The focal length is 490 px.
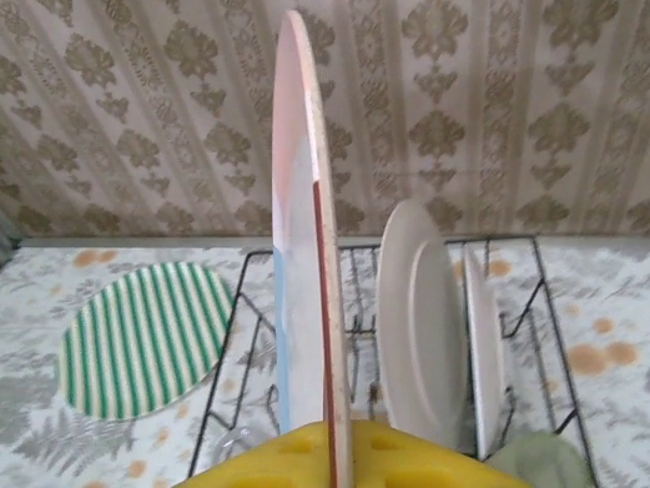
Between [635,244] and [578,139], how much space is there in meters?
0.177

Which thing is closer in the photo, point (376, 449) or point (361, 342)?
point (376, 449)

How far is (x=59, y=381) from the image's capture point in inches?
25.66

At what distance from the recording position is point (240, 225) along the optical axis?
79.5 cm

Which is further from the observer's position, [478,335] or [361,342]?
[361,342]

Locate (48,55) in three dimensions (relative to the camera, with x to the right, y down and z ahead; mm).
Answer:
(-351, -239, 626)

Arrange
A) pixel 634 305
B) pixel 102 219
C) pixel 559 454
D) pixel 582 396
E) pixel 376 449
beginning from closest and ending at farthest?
pixel 376 449
pixel 559 454
pixel 582 396
pixel 634 305
pixel 102 219

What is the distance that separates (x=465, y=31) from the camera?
51.2 centimetres

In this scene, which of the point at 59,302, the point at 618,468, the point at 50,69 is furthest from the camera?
the point at 59,302

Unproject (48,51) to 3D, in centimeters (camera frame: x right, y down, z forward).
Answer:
(-34.9, -24.2, 62.2)

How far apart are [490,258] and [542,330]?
0.125 metres

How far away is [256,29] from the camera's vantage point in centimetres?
55.3

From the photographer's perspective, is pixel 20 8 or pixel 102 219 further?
pixel 102 219

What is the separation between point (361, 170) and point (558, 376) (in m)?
0.353

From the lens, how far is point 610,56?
1.650 feet

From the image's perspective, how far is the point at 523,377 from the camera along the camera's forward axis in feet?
1.761

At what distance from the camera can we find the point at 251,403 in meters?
0.578

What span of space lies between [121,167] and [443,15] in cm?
51.0

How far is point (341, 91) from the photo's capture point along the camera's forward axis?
590 millimetres

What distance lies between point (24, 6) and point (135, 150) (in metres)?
0.211

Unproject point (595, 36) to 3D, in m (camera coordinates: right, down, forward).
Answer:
(0.276, -0.211, 0.492)

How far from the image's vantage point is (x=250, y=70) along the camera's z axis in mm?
591

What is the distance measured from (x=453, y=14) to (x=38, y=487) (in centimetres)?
69.5
